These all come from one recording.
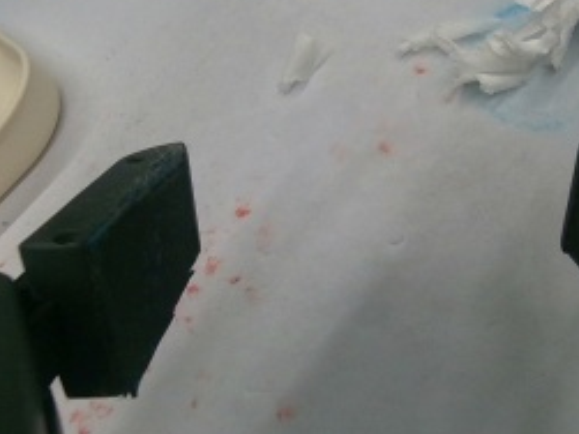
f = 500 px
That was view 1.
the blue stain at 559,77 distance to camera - 0.129 m.
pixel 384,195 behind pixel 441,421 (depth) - 0.030 m.
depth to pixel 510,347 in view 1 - 0.106 m.
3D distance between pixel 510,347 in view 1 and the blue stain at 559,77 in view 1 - 0.076 m.
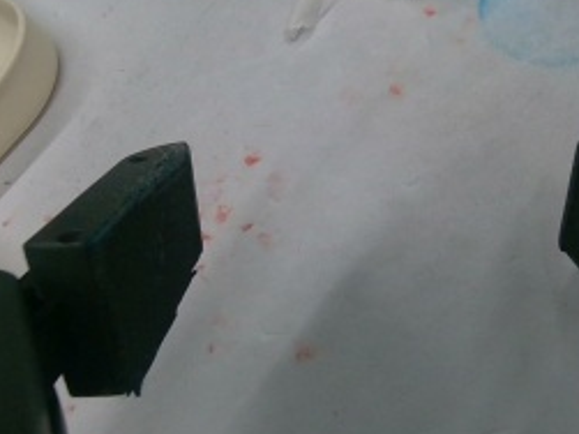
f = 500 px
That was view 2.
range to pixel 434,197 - 0.120 m.
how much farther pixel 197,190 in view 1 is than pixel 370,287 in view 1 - 0.037 m.
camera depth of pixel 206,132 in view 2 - 0.158 m.
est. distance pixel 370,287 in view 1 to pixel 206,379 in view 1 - 0.048 m.
